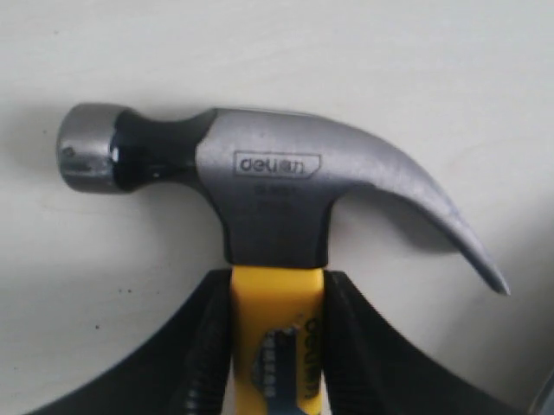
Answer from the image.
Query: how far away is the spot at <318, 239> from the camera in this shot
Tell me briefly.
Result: 9.3 cm, roughly.
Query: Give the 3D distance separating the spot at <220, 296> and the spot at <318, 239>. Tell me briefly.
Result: They're about 2.6 cm apart.
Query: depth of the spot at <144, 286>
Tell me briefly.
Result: Roughly 12.5 cm from the viewpoint.
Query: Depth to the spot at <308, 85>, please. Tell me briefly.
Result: 11.3 cm, roughly.
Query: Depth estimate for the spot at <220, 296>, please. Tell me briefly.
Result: Somewhere near 9.8 cm.
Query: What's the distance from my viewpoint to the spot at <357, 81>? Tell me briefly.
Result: Looks like 11.2 cm.
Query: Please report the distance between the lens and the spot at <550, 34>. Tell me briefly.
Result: Approximately 10.7 cm.
